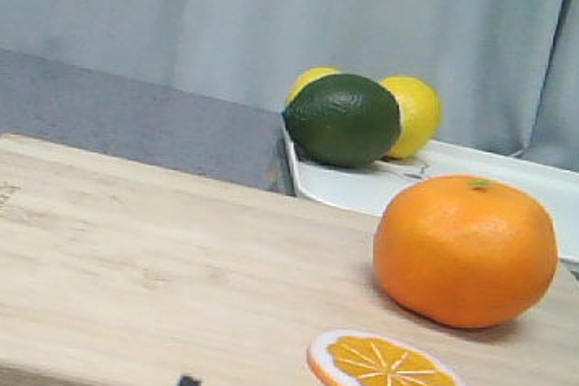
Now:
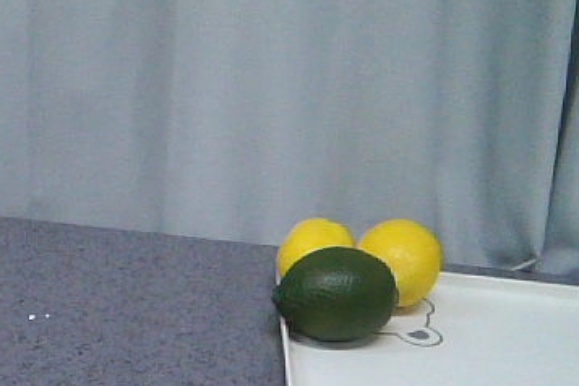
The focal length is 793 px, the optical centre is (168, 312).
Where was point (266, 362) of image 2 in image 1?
[272, 170]
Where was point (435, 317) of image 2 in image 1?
[428, 170]
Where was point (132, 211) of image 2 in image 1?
[144, 61]
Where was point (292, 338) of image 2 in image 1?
[298, 157]
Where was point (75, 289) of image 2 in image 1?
[88, 102]
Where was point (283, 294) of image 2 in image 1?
[293, 109]
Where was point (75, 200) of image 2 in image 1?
[90, 43]
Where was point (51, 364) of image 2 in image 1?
[67, 136]
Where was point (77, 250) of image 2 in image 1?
[89, 83]
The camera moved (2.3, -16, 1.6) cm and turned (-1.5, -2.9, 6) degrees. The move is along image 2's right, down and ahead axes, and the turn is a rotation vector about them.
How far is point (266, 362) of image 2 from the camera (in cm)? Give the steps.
In image 1: (272, 170)
Lens distortion: small
Corrected for the turn = (272, 170) rotated by (1.5, 2.9, -6) degrees = (297, 135)
Parallax in y = 135 - 362 = -227 px
Pixels from centre = 135 - 312 = -177 px
Depth = (focal length × move down - pixels from centre × move ahead) / parallax = (793 × (-16) - (-177) × 1.6) / (-227) = (-12688 - (-283.2)) / (-227) = -12404.8 / (-227) = 54.6 cm
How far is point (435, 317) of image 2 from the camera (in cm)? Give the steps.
In image 1: (428, 170)
Lens distortion: small
Corrected for the turn = (428, 170) rotated by (1.5, 2.9, -6) degrees = (457, 117)
Parallax in y = 117 - 317 = -200 px
Pixels from centre = 117 - 312 = -195 px
Depth = (focal length × move down - pixels from centre × move ahead) / parallax = (793 × (-16) - (-195) × 1.6) / (-200) = (-12688 - (-312)) / (-200) = -12376 / (-200) = 61.9 cm
